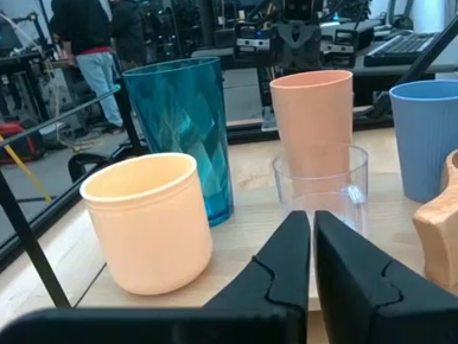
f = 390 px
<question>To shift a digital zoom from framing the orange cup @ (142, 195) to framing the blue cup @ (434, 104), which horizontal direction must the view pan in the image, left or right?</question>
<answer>right</answer>
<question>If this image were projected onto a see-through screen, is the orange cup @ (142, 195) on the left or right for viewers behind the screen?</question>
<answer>right</answer>
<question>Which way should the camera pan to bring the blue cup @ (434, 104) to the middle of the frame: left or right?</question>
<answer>right</answer>
